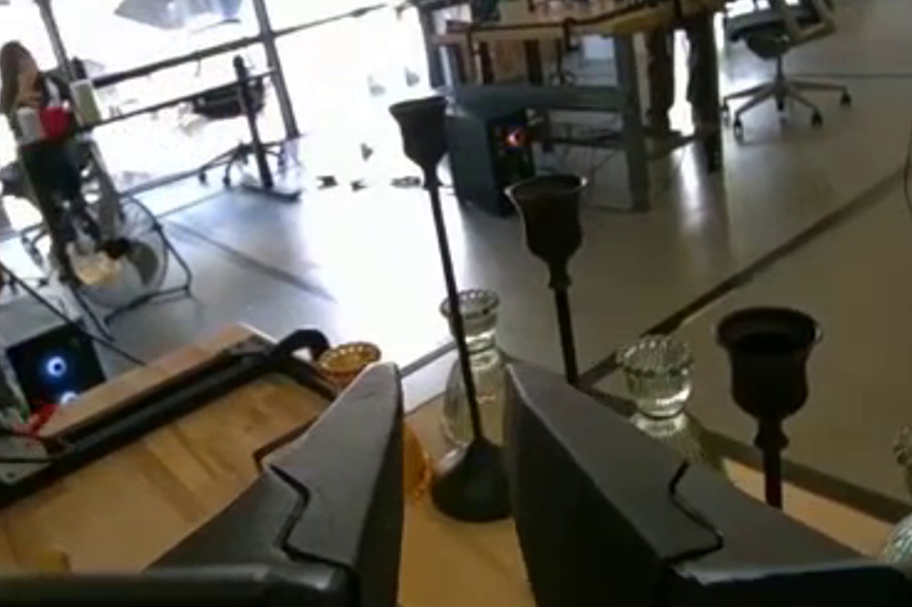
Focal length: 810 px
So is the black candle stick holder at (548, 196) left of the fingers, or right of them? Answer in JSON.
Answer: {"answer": "right"}
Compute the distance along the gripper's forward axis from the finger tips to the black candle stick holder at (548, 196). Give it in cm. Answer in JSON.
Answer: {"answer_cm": 21.7}
